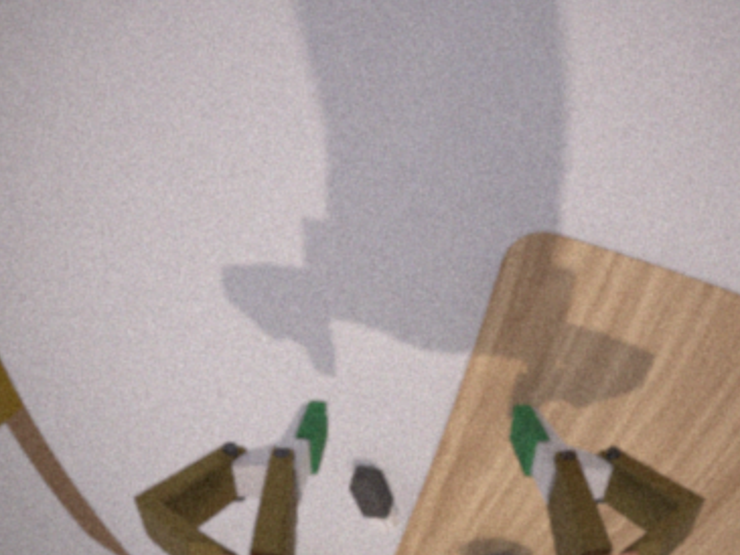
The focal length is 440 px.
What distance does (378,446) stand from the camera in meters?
0.184

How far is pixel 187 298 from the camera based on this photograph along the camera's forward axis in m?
0.182

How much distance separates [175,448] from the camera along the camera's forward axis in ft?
0.829

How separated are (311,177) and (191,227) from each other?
59 millimetres

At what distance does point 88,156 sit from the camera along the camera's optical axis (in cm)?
16.8

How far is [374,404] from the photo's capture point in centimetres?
17.3

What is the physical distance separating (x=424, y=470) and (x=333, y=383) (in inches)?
2.31

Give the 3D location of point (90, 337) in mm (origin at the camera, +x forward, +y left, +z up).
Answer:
(231, 172, -37)

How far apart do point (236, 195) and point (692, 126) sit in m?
0.147

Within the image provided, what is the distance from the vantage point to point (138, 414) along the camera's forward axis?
0.250m

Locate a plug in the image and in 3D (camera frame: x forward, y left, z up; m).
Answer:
(374, 497), at (0.181, -0.001, -0.099)

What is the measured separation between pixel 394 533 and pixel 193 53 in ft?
0.811

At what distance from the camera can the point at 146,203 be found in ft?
0.545

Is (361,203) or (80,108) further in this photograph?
(80,108)

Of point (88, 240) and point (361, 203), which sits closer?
point (361, 203)

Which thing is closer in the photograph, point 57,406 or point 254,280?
point 254,280

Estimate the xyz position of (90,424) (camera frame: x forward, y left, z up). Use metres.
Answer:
(0.296, 0.230, -0.119)

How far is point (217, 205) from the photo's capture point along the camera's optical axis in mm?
154
